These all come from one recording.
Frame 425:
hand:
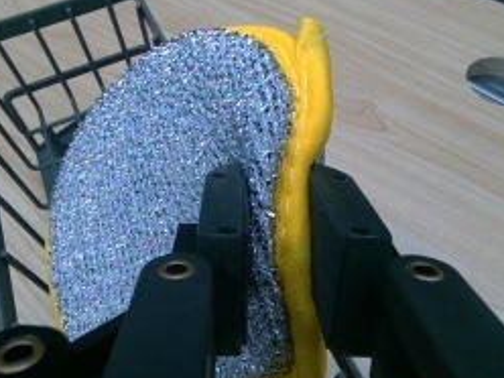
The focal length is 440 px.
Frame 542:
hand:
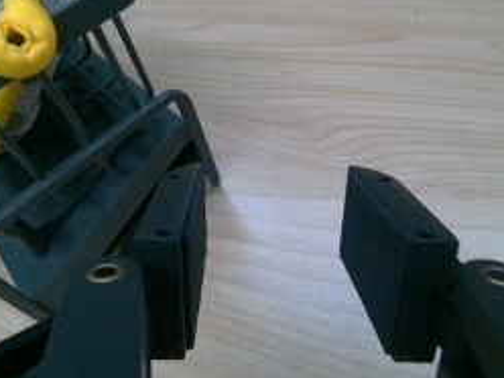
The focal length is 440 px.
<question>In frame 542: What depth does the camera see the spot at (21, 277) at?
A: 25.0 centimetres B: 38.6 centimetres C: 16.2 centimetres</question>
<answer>C</answer>
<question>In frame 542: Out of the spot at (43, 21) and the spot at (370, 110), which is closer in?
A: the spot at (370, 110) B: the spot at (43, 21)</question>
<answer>B</answer>
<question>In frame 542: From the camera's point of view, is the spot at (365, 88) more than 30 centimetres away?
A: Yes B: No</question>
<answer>B</answer>
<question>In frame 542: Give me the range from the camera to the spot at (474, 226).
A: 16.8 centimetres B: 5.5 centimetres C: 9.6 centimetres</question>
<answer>A</answer>
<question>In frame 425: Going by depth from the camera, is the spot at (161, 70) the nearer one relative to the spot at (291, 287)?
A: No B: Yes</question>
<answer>A</answer>
